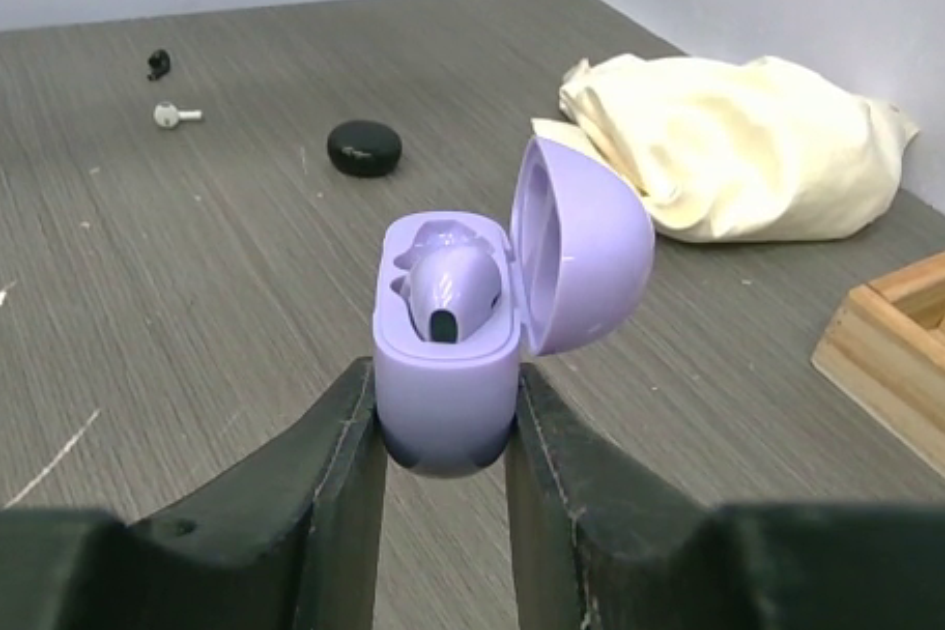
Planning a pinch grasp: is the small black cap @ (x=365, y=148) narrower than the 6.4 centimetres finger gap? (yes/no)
yes
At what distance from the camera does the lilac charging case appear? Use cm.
roughly 10 centimetres
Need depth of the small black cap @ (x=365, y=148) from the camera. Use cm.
roughly 52 centimetres
